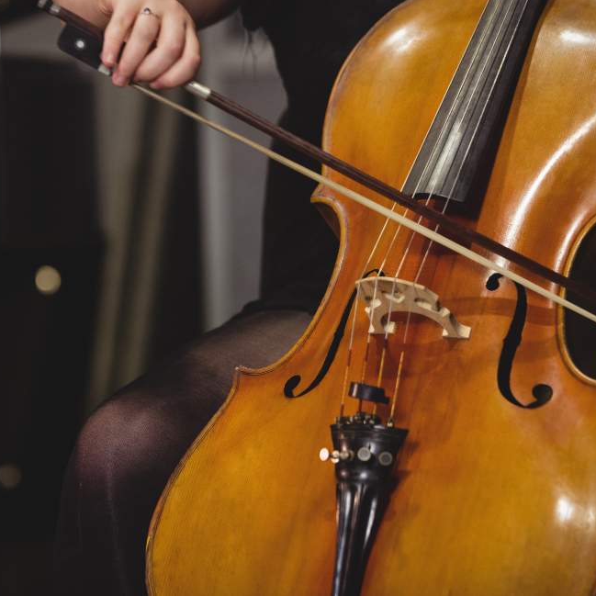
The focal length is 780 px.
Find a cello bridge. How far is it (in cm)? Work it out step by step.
Pixel: (405, 302)
Edge pixels: (358, 291), (468, 326)
Size in the image = √((468 - 358)² + (326 - 291)²) = 115 px
Real size ≈ 9.0 cm
Depth = focal length × real size / size in the image = 780 × 9.0 / 115 = 61.0 cm
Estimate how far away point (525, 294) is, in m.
0.622
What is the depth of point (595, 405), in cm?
53.7
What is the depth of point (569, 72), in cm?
71.2
